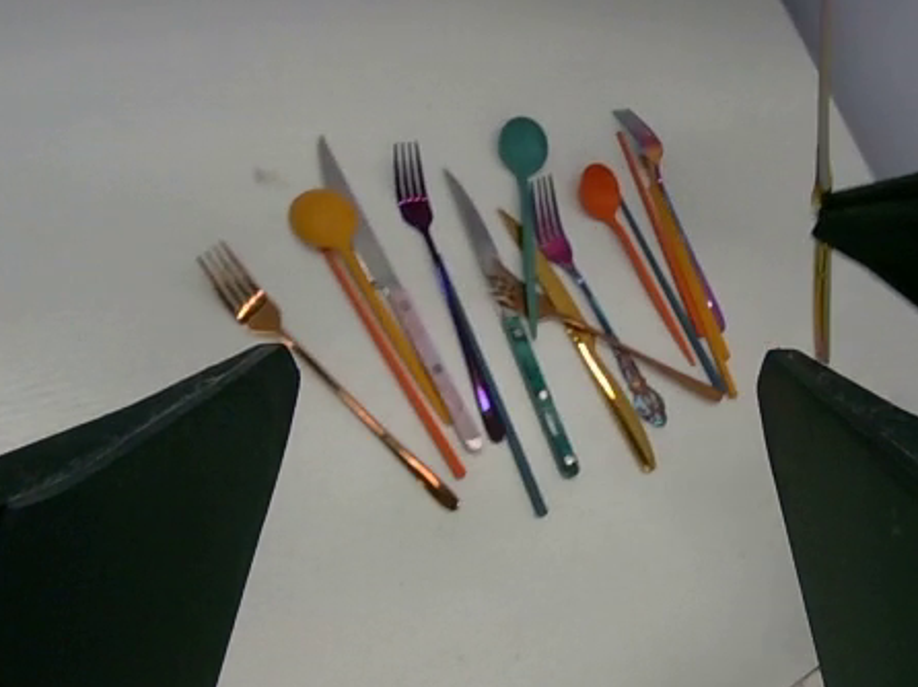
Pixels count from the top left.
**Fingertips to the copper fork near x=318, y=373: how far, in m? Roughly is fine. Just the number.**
0.36

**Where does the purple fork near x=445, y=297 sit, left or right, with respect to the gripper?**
left

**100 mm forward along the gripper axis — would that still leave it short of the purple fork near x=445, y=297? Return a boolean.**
True

